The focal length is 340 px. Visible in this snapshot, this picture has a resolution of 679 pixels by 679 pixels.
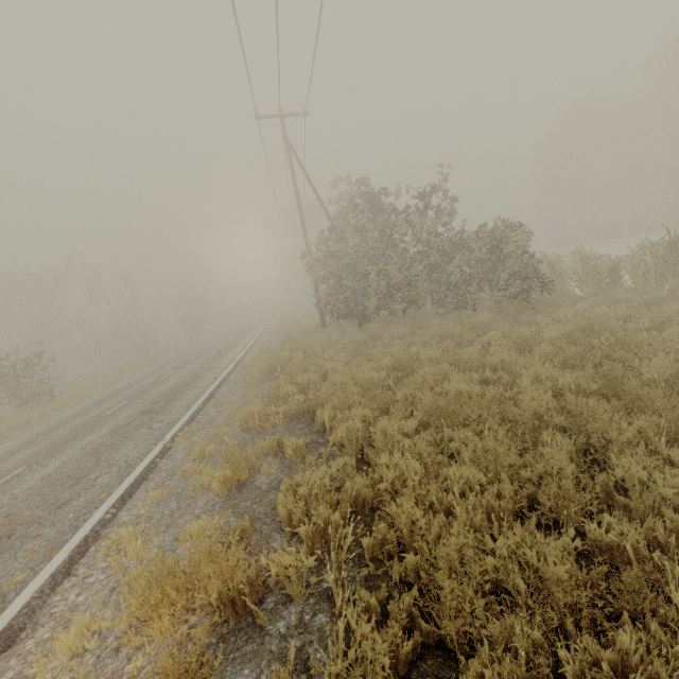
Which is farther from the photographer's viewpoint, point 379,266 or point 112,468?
point 379,266

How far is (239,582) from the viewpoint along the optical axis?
10.1 feet

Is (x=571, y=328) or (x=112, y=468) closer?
(x=112, y=468)

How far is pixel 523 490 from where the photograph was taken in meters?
3.80

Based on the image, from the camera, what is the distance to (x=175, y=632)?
3111 millimetres

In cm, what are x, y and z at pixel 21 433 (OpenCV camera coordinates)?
(-1236, 365, 1321)

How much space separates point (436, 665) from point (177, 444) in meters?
6.91

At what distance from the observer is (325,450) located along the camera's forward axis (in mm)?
5934

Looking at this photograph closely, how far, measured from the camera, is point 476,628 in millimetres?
2502

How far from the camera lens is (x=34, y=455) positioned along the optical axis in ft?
29.6

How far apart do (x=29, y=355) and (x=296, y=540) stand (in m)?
22.4

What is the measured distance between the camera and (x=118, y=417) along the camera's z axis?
10.9 m

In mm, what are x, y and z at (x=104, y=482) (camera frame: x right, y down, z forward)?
(-4407, 2676, 6367)

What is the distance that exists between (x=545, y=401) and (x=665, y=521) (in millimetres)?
1977

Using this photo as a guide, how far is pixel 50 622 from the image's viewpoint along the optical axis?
359 cm

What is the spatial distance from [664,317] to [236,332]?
31.8m

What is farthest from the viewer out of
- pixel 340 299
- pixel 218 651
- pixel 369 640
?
pixel 340 299

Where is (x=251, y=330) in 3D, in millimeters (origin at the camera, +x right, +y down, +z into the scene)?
(-8298, -855, 32188)

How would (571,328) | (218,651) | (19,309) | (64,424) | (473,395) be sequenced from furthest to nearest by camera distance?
(19,309)
(64,424)
(571,328)
(473,395)
(218,651)

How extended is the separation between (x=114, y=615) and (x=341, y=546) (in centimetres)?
241

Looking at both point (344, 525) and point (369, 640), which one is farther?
point (344, 525)

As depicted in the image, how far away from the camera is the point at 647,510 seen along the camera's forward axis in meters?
3.02
